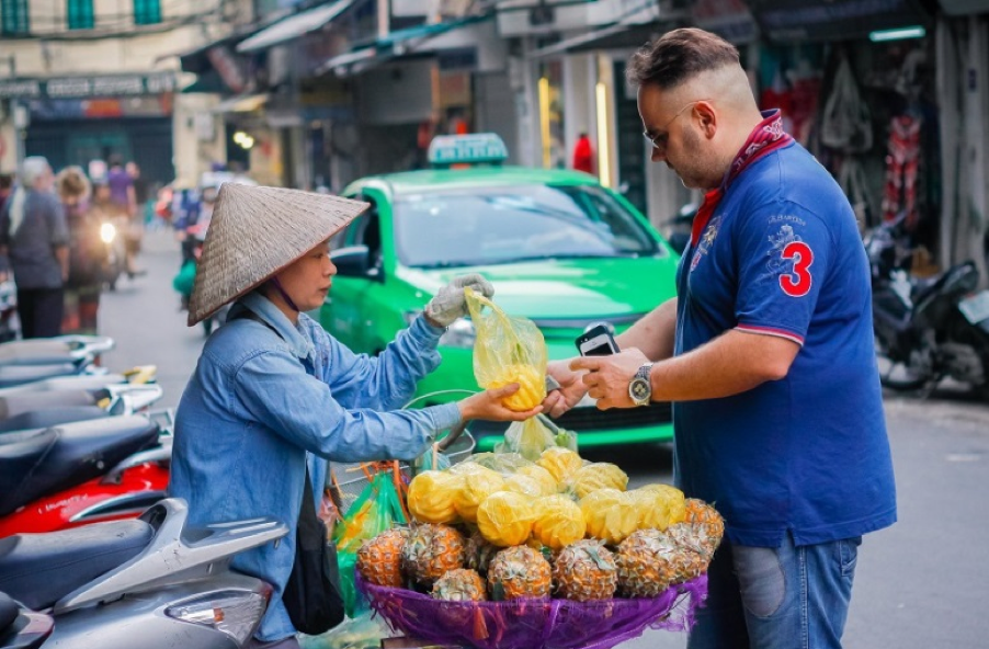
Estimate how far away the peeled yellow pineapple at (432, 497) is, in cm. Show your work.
Endpoints: (409, 485), (464, 485)
True size ≈ 12.0 cm
Size in pixels = 464 − 409 = 55 px
Focal length ≈ 1390 px
Distance from the camera = focal length × true size / size in pixels = 1390 × 12.0 / 55 = 303.3 cm
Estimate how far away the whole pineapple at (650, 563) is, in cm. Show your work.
Endpoints: (646, 529), (646, 597)
True size ≈ 14.0 cm
Size in pixels = 597 − 529 = 68 px
Distance from the camera = focal length × true size / size in pixels = 1390 × 14.0 / 68 = 286.2 cm
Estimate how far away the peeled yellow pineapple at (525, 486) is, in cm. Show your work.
Endpoints: (503, 480), (542, 490)
True size ≈ 9.0 cm
Size in pixels = √((542 − 503)² + (490 − 480)²) = 40 px
Distance from the camera = focal length × true size / size in pixels = 1390 × 9.0 / 40 = 312.8 cm
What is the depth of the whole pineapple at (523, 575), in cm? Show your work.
Endpoints: (487, 573), (552, 573)
True size ≈ 13.1 cm
Size in pixels = 552 − 487 = 65 px
Distance from the camera = focal length × true size / size in pixels = 1390 × 13.1 / 65 = 280.1 cm
